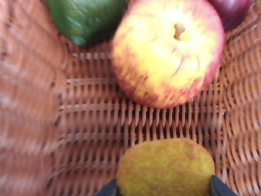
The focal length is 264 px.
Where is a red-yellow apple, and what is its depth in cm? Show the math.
Location: (167, 45)
Edge pixels: (120, 21), (213, 73)
Size in the image = sqrt((213 - 120)**2 + (73 - 21)**2) = 107 px
Physical size ~ 6.4 cm
Distance = focal length * physical size / size in the image = 264 * 6.4 / 107 = 15.8 cm
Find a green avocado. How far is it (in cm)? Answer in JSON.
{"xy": [84, 8], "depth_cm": 17.5}
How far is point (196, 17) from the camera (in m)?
0.163
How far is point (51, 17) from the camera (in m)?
0.186
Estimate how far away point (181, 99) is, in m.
0.170
